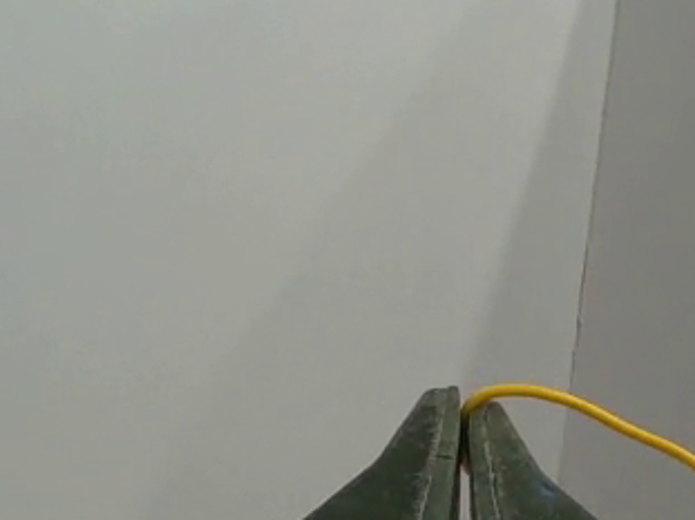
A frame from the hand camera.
- What's the distance from my viewpoint to pixel (524, 23), in millimeters?
- Approx. 563 mm
- What's the distance from my viewpoint to pixel (278, 418), in millimeters?
- Approx. 429 mm
- What's the distance from my viewpoint to pixel (363, 235), in millimeters?
- Approx. 460 mm
- What's the distance from my viewpoint to pixel (644, 494), in millimeters?
- Approx. 786 mm
- What's the distance from my viewpoint to pixel (226, 63), in millimeters?
- Approx. 363 mm
- What's the distance from my viewpoint to pixel (588, 427), in millimeters?
- Approx. 799 mm
